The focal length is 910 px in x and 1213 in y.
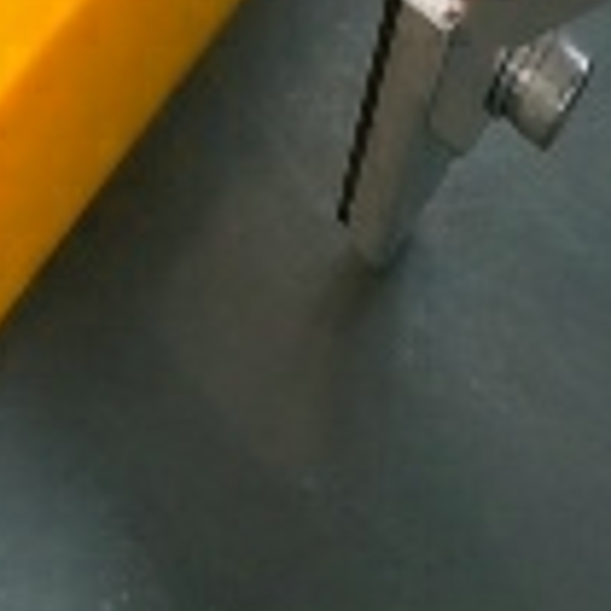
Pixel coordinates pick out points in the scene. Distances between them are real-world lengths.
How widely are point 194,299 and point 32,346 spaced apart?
0.98 inches

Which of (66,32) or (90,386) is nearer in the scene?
(66,32)

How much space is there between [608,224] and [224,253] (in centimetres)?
6.2

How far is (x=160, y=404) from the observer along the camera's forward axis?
13.0 cm

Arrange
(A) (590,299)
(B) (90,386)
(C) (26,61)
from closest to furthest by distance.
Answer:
1. (C) (26,61)
2. (B) (90,386)
3. (A) (590,299)

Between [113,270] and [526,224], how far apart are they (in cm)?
6.6

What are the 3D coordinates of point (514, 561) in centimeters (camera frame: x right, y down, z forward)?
(2.7, 2.5, 13.3)

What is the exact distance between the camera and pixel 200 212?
14.2cm

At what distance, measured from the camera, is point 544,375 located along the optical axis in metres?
0.143

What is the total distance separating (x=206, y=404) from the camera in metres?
0.132

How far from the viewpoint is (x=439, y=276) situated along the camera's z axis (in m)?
0.146

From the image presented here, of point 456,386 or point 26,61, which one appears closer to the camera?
point 26,61

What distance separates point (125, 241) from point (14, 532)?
0.037 meters

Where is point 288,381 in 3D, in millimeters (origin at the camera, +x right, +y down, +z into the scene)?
(-3, 8, 135)

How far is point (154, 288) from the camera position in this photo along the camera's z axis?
0.447ft

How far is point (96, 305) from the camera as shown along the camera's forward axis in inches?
5.26

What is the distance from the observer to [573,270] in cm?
15.1

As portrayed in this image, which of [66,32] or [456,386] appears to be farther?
[456,386]

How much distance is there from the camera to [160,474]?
127mm

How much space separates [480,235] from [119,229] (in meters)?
0.057

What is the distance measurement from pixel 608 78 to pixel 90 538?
106mm

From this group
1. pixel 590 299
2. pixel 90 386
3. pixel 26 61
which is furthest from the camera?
pixel 590 299

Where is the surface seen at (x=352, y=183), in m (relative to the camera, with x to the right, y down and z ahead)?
(0.007, -0.014, 0.143)
